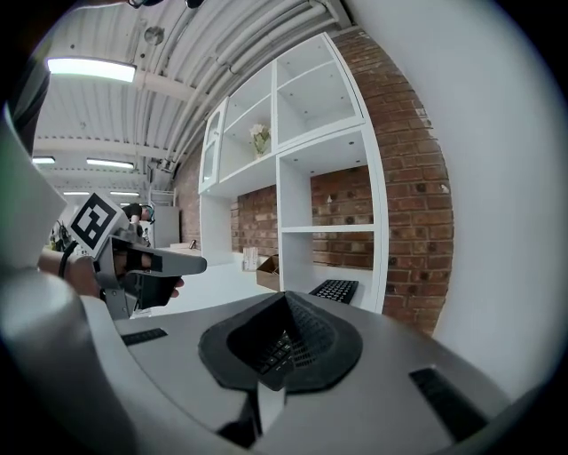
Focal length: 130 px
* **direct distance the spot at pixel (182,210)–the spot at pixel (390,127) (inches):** 127
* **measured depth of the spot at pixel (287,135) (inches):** 18
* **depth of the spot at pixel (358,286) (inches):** 18
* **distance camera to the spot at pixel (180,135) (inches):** 79
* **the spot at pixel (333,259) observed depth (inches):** 25
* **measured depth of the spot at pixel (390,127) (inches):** 17
